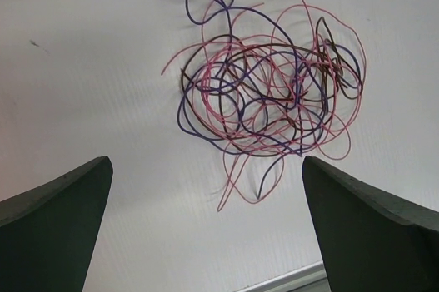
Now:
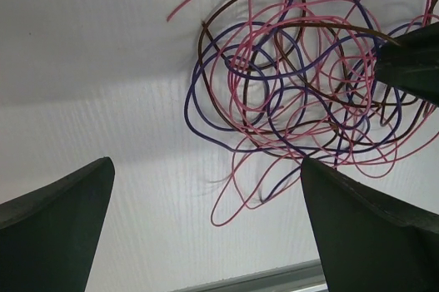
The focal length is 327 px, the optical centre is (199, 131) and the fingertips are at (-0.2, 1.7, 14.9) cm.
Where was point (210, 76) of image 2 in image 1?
[192, 101]
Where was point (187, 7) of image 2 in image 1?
[171, 64]
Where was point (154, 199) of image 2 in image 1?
[173, 207]
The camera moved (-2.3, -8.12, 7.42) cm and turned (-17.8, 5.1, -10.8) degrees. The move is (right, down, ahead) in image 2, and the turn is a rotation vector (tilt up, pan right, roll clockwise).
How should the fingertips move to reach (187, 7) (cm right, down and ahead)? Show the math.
Same point in image 1: (171, 64)
Lens distortion: small
With the camera's turn undone = (171, 64) rotated by (17.8, -5.1, 10.8) degrees = (161, -62)
Parallax in y = -62 - 7 = -69 px
Pixels from centre = -62 - 131 = -193 px
Depth = (focal length * move down - pixels from centre * move ahead) / parallax = (327 * (-8.12) - (-193) * 7.42) / (-69) = (-2655.24 - (-1432.06)) / (-69) = -1223.18 / (-69) = 17.7 cm
Right of the camera = (x - centre x) * depth / focal length = (187 - 199) * 17.7 / 327 = -0.6 cm
Down from the camera = (y - centre y) * depth / focal length = (7 - 131) * 17.7 / 327 = -6.7 cm
From the fingertips = (right, down, depth) - fingertips = (-0.6, -6.7, 17.7) - (-0.2, 1.7, 14.9) = (-0.4, -8.4, 2.8) cm
If I closed now, would that point be between the fingertips? no
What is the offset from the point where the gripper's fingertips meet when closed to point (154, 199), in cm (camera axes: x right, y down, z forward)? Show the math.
Same point in image 1: (173, 207)
Lens distortion: small
With the camera's turn undone = (173, 207) rotated by (17.8, -5.1, 10.8) degrees = (140, 96)
Parallax in y = 96 - 199 = -103 px
Pixels from centre = 96 - 131 = -35 px
Depth = (focal length * move down - pixels from centre * move ahead) / parallax = (327 * (-8.12) - (-35) * 7.42) / (-103) = (-2655.24 - (-259.7)) / (-103) = -2395.54 / (-103) = 23.3 cm
Right of the camera = (x - centre x) * depth / focal length = (154 - 199) * 23.3 / 327 = -3.2 cm
Down from the camera = (y - centre y) * depth / focal length = (199 - 131) * 23.3 / 327 = 4.8 cm
From the fingertips = (right, down, depth) - fingertips = (-3.2, 4.8, 23.3) - (-0.2, 1.7, 14.9) = (-3.0, 3.1, 8.4) cm
If I closed now, would that point be between the fingertips? no
